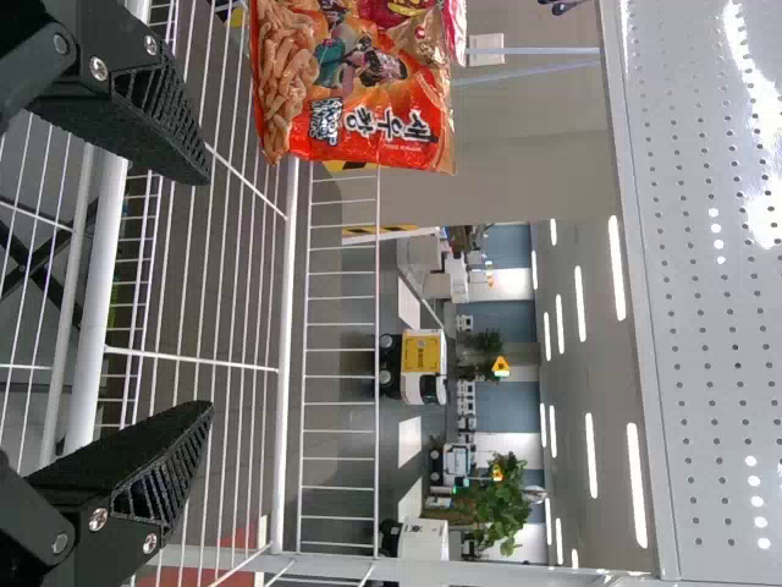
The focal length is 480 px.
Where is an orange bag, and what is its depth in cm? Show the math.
Position in the image: (348, 91)
Endpoints: (255, 87), (449, 87)
Apparent size = 449 - 255 = 194 px
Actual size ≈ 19.3 cm
Distance from the camera = focal length · actual size / apparent size = 480 · 19.3 / 194 = 47.8 cm
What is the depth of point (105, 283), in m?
0.262
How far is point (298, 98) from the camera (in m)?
0.453
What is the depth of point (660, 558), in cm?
40.8
